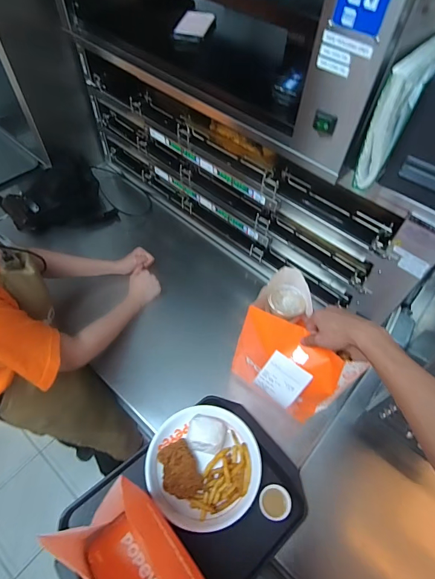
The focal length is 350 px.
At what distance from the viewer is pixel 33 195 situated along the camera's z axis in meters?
1.002

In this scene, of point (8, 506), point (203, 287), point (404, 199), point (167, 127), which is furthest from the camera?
point (8, 506)

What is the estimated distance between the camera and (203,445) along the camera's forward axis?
683mm

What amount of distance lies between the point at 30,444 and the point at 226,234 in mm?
1177

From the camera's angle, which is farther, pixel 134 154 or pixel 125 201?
pixel 125 201

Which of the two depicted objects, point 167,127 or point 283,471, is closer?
point 283,471

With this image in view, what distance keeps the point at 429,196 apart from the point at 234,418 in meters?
0.552

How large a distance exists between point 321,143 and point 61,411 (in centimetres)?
78.0

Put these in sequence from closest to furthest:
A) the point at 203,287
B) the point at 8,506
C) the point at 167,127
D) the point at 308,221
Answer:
1. the point at 308,221
2. the point at 167,127
3. the point at 203,287
4. the point at 8,506

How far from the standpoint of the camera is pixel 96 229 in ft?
3.636

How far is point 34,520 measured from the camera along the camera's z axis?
1274 mm

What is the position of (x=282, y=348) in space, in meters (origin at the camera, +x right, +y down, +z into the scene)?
(0.118, 0.108, 0.626)

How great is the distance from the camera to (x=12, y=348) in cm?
51.7

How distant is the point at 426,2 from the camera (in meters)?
0.430

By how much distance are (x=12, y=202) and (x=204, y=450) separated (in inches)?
32.99

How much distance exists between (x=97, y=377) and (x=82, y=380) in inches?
1.52

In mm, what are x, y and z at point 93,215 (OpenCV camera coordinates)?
(-385, -231, 1077)

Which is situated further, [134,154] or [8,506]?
[8,506]

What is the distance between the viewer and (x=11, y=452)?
4.541ft

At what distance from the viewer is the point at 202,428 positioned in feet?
2.284

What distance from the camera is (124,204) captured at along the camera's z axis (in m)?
1.313

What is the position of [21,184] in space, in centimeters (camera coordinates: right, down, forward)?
(-65.8, -35.4, 116.0)

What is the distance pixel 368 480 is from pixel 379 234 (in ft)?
2.795
